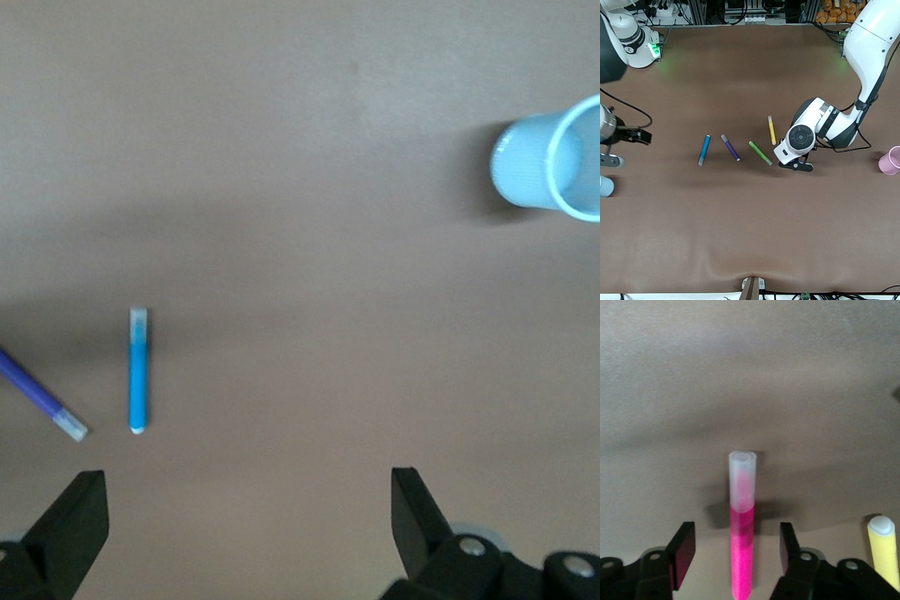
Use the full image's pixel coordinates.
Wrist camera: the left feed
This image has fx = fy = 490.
Input: Looking at the gripper, is the blue marker located at 137,370 off to its left or its right?
Output: left
Input: What's the z-distance of the blue marker located at 137,370 from the camera, in millimetres?
Output: 478
